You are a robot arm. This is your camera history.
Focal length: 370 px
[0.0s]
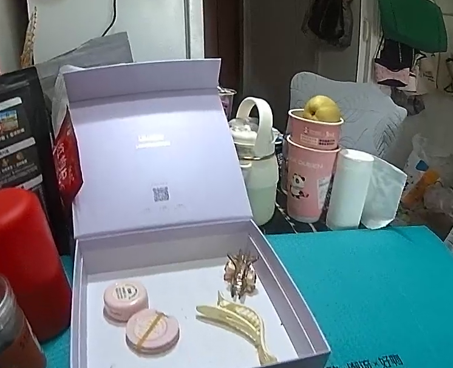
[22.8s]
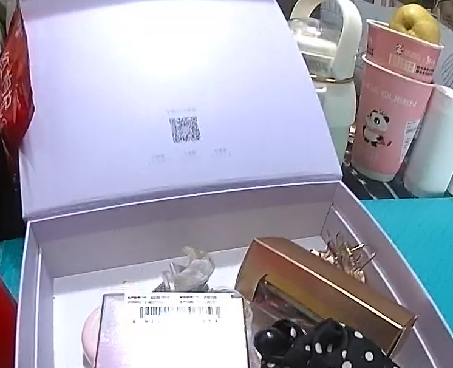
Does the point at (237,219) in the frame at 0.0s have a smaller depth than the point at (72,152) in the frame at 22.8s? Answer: no
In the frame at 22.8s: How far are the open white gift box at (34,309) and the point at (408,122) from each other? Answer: approximately 38.9cm
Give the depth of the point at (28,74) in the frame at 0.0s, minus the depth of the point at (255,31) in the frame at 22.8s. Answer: 10.0cm
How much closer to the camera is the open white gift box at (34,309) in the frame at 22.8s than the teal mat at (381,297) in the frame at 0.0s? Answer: 26.2cm
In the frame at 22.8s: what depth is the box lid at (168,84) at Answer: approximately 26.1cm
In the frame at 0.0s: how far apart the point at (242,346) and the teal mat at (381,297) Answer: approximately 20.9cm
